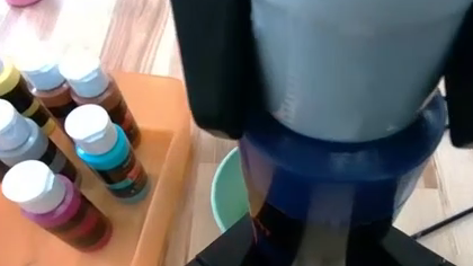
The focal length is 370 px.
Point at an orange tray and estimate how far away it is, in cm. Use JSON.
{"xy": [3, 263], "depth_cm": 28.9}
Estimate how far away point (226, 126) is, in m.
0.047
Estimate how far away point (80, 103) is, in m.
0.272
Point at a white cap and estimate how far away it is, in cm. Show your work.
Pixel: (33, 187)
Opposite edges: (12, 168), (55, 208)
Apparent size = √((55 - 12)² + (208 - 168)²) = 59 px
Physical size ≈ 3.3 cm
Distance = focal length × physical size / apparent size = 370 × 3.3 / 59 = 20.7 cm
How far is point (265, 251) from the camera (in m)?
0.083
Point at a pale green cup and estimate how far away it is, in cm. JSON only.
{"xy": [229, 192], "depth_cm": 23.0}
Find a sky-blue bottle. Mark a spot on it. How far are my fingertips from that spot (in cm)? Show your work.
Where the fingertips would meet: at (308, 236), depth ≈ 11.0 cm
Sky-blue bottle: at (104, 150), depth ≈ 24.8 cm
Forward = object depth - fingertip depth = 24.8 - 11.0 = 13.8 cm
Right of the fingertips ≈ -12.6 cm
Down from the fingertips ≈ -3.4 cm
Distance = √(forward² + right² + down²) = √(13.8² + (-12.6)² + (-3.4)²) = 19.0 cm
